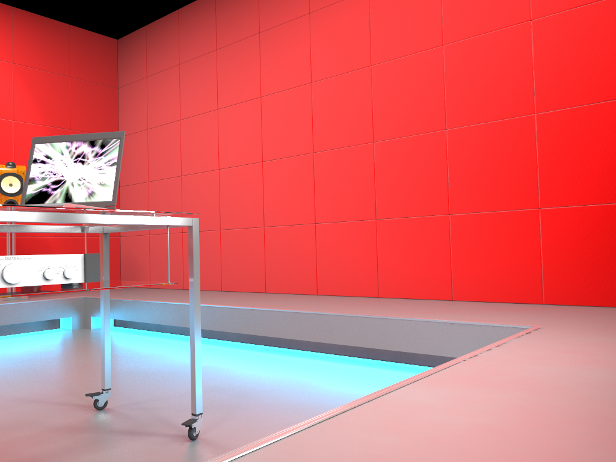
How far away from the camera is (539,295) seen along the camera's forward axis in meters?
2.78

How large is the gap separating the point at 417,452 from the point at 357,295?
270 centimetres

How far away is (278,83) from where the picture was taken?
157 inches

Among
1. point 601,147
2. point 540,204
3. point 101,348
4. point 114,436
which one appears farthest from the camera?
point 540,204

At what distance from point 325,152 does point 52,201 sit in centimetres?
222

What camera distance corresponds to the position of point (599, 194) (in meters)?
2.61

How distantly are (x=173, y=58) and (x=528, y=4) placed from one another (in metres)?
3.11

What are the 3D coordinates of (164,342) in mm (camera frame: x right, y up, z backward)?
(-920, -715, -3420)

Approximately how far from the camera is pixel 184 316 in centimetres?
338

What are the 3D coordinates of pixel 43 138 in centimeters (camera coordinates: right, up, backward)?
(-90, 31, -181)

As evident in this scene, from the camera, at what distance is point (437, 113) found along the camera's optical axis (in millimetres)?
3164

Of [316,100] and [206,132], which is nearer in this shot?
[316,100]

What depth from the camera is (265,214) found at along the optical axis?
4051mm

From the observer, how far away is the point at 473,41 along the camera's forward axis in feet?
9.93

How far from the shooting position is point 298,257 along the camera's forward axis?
3837mm

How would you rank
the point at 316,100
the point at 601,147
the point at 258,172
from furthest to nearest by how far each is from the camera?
the point at 258,172 → the point at 316,100 → the point at 601,147

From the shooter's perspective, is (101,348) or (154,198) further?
(154,198)

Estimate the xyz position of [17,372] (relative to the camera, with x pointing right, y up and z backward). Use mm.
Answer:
(-1435, -701, -2638)

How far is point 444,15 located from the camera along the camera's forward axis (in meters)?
3.14

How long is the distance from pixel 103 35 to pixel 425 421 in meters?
5.39

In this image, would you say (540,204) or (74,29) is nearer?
(540,204)

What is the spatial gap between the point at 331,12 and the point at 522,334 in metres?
2.67

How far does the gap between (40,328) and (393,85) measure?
319 cm
